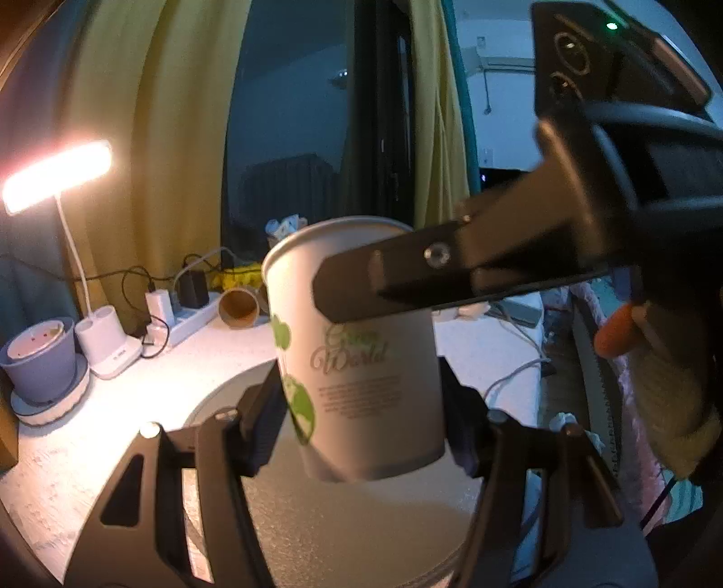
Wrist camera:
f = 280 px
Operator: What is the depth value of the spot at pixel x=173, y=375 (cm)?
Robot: 30.6
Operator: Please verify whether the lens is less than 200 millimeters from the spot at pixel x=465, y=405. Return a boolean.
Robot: True
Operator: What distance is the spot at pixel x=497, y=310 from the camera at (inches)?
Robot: 18.0
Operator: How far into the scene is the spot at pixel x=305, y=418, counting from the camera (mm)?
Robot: 79
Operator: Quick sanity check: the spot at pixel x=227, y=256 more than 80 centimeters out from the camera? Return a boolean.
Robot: False
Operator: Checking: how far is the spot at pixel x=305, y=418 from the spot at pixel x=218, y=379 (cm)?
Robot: 29.1
